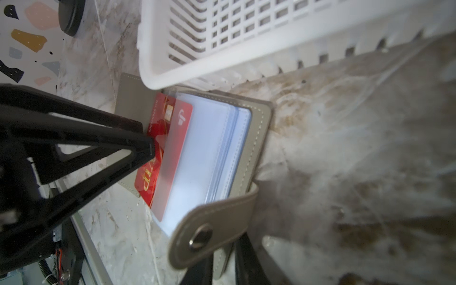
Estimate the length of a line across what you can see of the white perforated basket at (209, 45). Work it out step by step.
Real size ≈ 12.6 cm
Edges: (137, 45), (394, 45)
Size in pixels = 394 - 137 = 257 px
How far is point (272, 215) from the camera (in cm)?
8.8
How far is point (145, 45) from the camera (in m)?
0.092
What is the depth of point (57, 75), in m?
0.440
